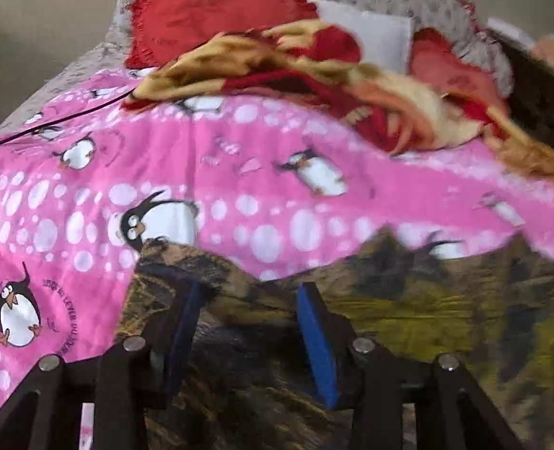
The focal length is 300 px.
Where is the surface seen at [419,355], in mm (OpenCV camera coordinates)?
(81, 73, 139)

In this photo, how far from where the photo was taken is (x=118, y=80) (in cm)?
39.3

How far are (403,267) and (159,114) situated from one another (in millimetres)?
216

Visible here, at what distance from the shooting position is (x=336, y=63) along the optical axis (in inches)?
10.18

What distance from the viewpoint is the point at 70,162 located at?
173 mm

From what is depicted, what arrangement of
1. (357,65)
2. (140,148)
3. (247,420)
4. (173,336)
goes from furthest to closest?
(357,65)
(140,148)
(247,420)
(173,336)

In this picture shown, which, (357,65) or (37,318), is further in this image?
(357,65)

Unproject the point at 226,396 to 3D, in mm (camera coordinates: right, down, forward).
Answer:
(-21, 78, 115)

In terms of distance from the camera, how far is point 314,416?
11.8cm

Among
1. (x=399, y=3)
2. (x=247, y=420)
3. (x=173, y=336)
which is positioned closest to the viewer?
(x=173, y=336)

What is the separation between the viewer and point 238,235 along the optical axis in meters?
0.167

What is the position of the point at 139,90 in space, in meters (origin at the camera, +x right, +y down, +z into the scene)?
(-0.113, -0.114, 0.208)

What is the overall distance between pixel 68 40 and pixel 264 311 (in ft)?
4.183

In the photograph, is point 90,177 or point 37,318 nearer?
point 37,318

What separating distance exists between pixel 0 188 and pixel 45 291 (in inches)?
4.18

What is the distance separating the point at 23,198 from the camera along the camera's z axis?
150mm

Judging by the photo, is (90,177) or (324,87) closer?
(90,177)

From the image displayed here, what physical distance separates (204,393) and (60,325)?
0.092 meters

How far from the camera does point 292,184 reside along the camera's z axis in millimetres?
187

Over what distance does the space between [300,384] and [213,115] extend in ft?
0.647

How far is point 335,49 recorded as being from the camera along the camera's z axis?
257 millimetres

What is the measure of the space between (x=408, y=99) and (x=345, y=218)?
0.550 feet

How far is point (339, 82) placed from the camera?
0.270 metres
